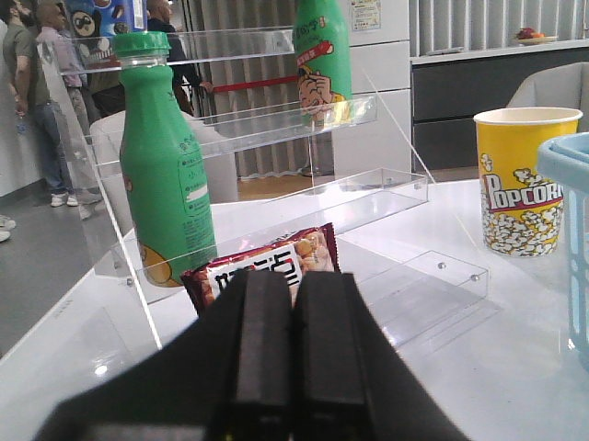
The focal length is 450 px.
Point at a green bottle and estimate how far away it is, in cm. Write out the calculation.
Location: (164, 175)
Edge pixels: (120, 165), (200, 149)
Size in the image = sqrt((200 - 120)^2 + (165 - 149)^2) = 82 px
Physical size ≈ 6.3 cm
Depth = focal length * physical size / size in the image = 450 * 6.3 / 82 = 34.6 cm
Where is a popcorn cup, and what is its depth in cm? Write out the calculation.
Location: (520, 179)
Edge pixels: (528, 107), (528, 256)
Size in the image = 256 - 107 = 149 px
Physical size ≈ 19.2 cm
Depth = focal length * physical size / size in the image = 450 * 19.2 / 149 = 58.0 cm
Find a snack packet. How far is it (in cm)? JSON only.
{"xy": [267, 261], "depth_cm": 36.9}
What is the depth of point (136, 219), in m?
0.373
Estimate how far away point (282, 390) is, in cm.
7.3
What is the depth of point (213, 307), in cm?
9.5
